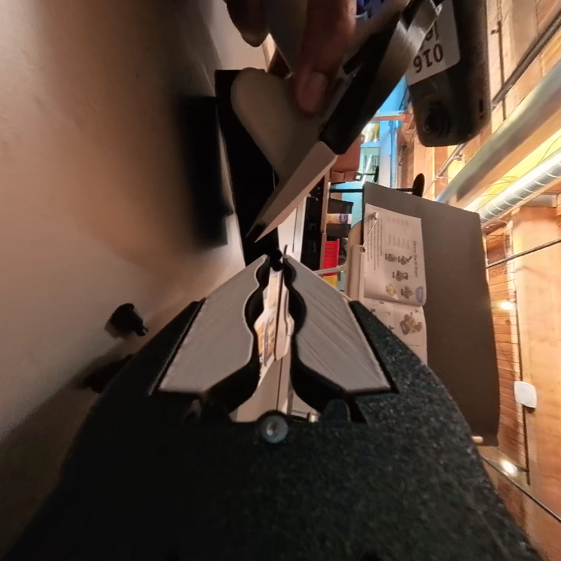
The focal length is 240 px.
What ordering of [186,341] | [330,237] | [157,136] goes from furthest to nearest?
[330,237] → [157,136] → [186,341]

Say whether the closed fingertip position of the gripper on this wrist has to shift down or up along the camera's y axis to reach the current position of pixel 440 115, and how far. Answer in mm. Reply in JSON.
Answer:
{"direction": "up", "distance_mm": 100}

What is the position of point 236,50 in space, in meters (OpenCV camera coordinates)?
(-0.034, -0.179, 0.183)

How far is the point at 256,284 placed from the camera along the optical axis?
10.6 cm

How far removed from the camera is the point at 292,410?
5.711 feet

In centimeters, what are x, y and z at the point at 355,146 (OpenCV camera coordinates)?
(69.0, -122.9, 216.0)

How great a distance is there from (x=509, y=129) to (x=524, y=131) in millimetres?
154

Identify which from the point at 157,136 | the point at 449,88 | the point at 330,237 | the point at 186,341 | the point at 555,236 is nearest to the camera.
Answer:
the point at 186,341

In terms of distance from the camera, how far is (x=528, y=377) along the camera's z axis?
2.759m

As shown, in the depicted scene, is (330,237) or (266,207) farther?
(330,237)

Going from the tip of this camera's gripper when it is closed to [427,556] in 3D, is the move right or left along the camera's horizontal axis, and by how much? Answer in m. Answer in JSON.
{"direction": "right", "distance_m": 0.023}

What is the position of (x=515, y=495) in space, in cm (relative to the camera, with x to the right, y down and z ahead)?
(290.7, 266.5, 291.5)

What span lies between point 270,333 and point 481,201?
14.224 ft

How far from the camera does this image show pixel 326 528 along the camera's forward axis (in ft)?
0.129

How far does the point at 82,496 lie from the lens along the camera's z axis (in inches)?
1.78

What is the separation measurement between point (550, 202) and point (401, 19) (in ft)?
14.303

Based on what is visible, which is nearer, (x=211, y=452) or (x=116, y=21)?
(x=211, y=452)

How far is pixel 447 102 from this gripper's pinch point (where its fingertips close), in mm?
149

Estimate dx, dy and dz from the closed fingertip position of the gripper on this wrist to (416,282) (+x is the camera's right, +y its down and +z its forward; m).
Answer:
(0.254, 0.017, 0.286)

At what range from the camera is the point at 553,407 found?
2548 millimetres

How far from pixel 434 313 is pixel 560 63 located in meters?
3.107

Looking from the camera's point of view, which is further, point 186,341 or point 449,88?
point 449,88

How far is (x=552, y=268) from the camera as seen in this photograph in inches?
108.88

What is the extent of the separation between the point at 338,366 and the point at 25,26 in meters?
0.124

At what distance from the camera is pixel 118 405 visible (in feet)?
0.198

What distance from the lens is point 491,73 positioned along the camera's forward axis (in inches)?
152.97

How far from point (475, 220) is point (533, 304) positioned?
3.460m
